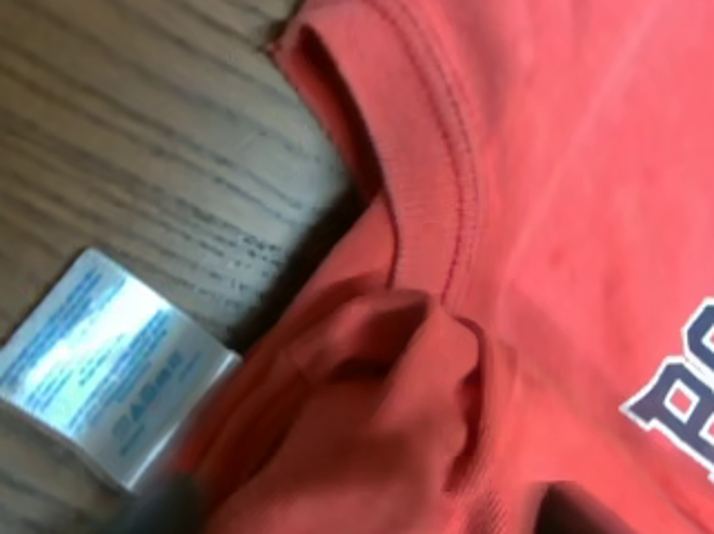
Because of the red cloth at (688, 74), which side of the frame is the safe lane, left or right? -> left
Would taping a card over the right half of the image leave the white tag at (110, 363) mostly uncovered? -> yes
